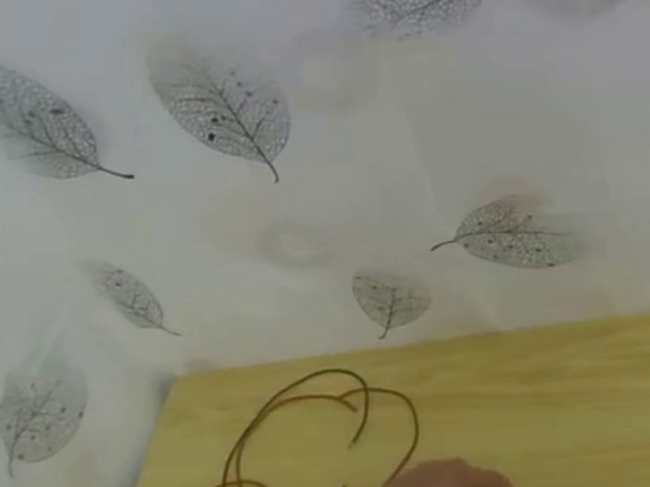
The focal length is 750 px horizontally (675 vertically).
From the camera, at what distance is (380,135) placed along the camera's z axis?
604 millimetres

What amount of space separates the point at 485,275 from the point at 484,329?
0.085m

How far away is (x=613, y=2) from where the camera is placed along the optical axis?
0.500 m

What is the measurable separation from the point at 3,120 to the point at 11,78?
0.155 ft

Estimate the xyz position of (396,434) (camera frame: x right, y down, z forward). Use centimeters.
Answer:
(6.9, 20.3, 71.6)

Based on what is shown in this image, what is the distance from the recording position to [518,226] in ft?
2.172

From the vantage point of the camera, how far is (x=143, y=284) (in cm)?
75.7

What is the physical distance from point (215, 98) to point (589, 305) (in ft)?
1.387

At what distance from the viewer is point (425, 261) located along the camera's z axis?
70.5 centimetres

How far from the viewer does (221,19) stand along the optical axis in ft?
1.769

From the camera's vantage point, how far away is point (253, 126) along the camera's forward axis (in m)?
0.600

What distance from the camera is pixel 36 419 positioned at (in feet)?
2.316

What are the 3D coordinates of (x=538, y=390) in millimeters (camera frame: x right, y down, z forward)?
(205, 156, 702)

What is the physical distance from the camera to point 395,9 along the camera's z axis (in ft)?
1.705

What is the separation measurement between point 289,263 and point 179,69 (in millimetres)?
235

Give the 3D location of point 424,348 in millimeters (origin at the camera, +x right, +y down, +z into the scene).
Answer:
(106, 124, 786)

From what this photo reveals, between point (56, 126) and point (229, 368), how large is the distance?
0.364m
